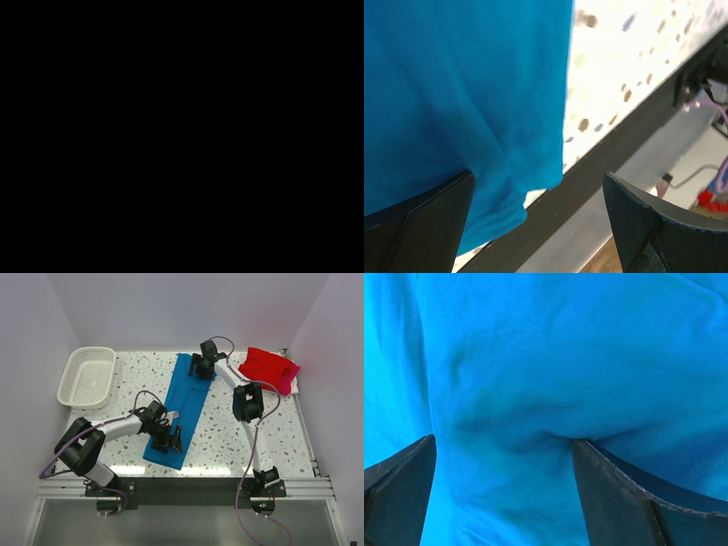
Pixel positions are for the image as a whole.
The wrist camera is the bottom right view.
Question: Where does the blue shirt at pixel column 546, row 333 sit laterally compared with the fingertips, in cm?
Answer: right 1.9cm

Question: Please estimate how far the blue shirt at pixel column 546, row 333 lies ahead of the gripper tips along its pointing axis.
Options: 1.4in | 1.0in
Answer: 1.0in

